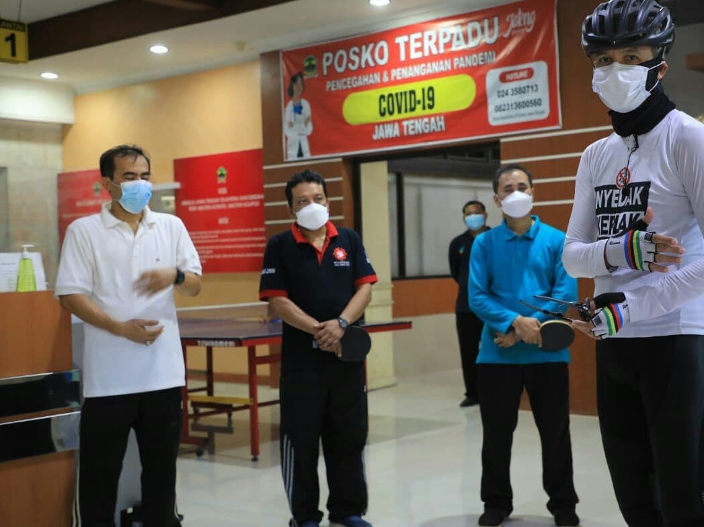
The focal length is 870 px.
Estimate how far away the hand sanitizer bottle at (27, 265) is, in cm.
368.8
